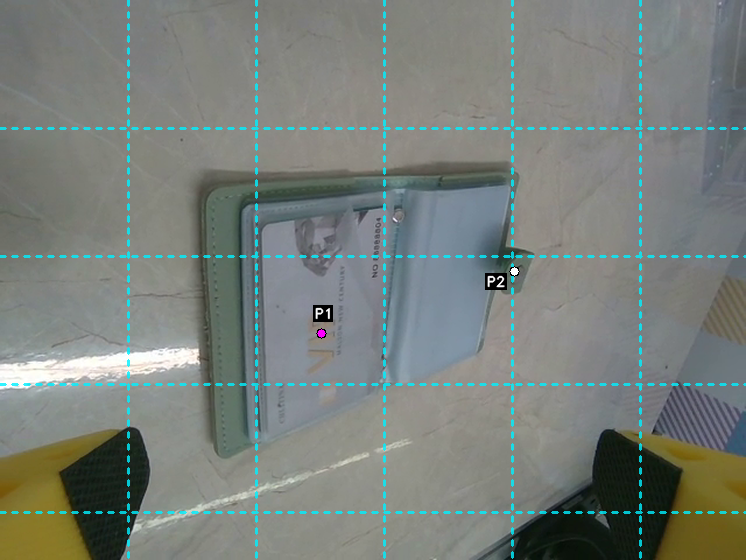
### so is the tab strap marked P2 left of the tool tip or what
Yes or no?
No

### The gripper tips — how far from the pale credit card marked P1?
Approximately 87 millimetres

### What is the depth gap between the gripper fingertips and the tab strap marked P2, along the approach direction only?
Approximately 131 millimetres

